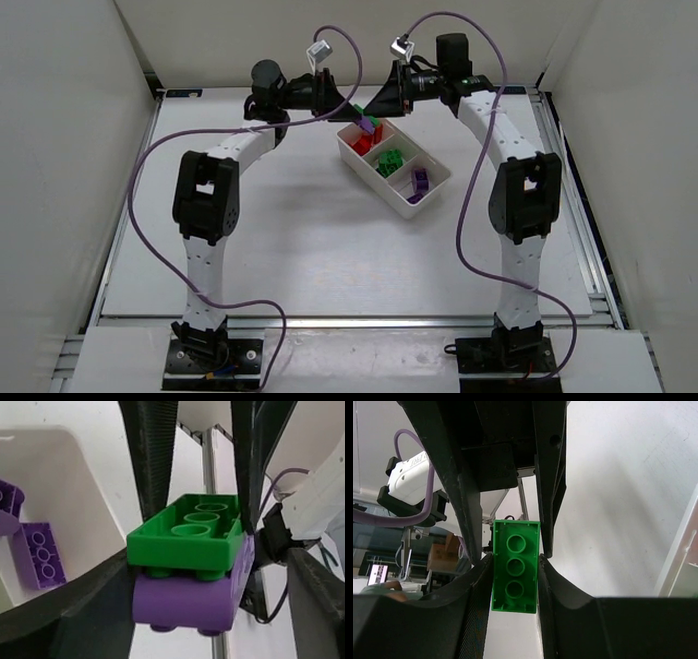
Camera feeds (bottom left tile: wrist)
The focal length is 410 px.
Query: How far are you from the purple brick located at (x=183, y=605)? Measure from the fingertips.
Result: 3.0 cm
